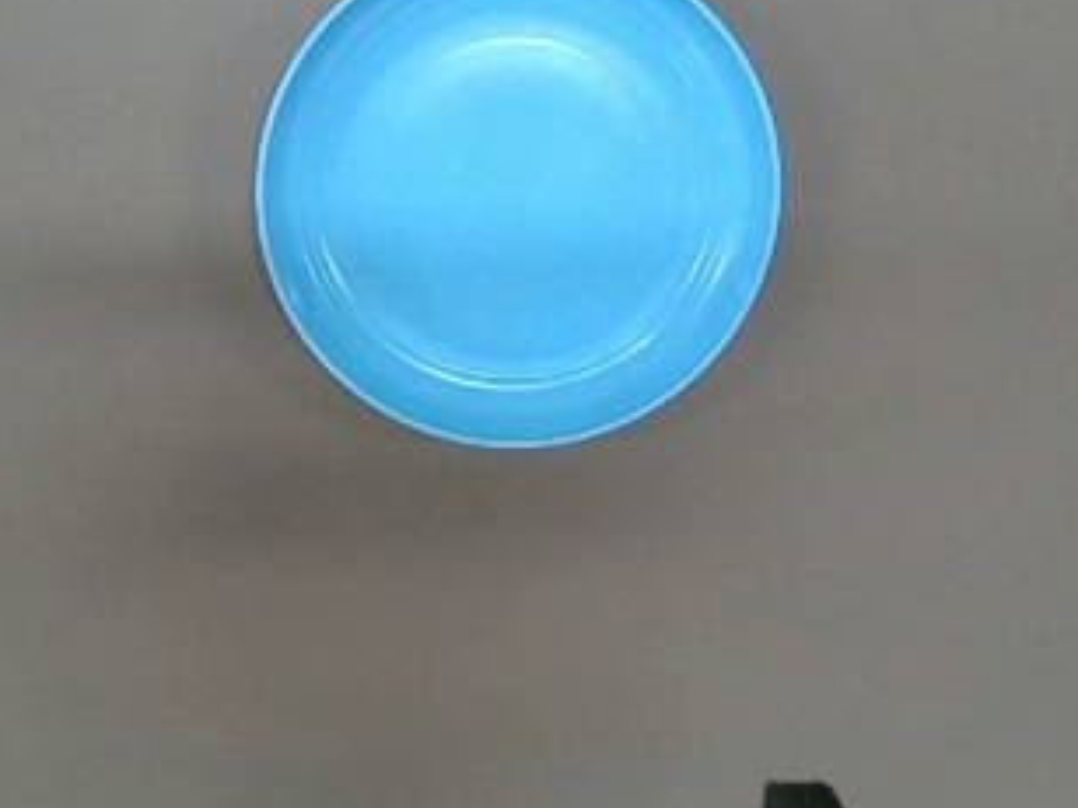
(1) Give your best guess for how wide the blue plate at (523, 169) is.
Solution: 19.7 cm
